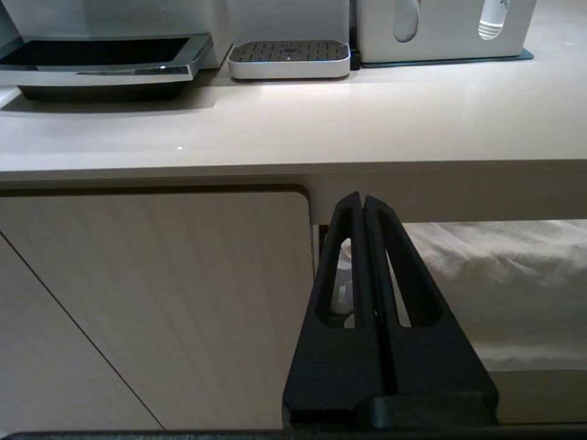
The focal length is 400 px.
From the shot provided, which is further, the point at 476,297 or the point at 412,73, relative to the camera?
the point at 476,297

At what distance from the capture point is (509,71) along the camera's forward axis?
1.987 feet

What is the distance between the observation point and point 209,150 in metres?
0.485

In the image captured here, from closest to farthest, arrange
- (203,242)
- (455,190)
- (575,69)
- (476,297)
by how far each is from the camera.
1. (455,190)
2. (203,242)
3. (575,69)
4. (476,297)

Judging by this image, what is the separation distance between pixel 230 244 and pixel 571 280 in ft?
2.136

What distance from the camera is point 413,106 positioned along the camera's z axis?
54.0 centimetres

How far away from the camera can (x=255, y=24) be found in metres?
0.656

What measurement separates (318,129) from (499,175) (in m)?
0.226

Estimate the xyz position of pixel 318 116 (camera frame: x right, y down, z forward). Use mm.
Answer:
(34, -138, 532)

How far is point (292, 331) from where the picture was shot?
0.688m

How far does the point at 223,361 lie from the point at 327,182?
46.6 centimetres

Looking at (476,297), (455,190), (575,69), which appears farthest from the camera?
(476,297)

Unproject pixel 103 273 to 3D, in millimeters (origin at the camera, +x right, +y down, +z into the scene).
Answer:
(-272, 78, 596)

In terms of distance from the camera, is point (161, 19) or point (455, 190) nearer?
point (455, 190)

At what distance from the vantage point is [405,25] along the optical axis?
0.603m

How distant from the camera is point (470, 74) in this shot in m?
0.606

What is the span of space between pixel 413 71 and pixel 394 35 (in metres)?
0.064

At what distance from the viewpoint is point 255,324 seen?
67.7cm

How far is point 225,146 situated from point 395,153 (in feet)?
0.664

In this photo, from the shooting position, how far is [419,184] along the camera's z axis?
46.6cm

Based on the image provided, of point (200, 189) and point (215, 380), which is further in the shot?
point (215, 380)

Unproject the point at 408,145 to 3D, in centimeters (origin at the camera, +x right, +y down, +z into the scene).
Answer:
(13.7, -8.9, 46.8)

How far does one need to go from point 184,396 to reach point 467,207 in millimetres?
730
